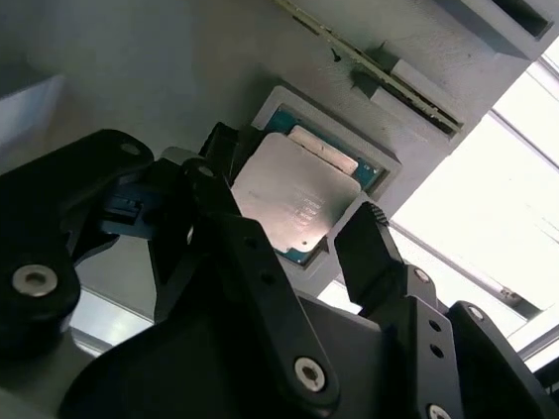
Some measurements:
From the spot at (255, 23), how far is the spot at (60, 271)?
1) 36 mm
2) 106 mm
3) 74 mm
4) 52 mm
2)
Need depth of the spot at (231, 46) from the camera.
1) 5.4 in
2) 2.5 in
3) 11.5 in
1)
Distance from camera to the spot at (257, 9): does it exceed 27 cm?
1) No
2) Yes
1)
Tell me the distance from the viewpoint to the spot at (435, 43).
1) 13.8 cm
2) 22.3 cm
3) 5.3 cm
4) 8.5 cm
1)
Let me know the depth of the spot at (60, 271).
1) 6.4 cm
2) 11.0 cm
1)
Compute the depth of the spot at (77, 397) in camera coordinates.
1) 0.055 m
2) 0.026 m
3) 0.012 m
1)
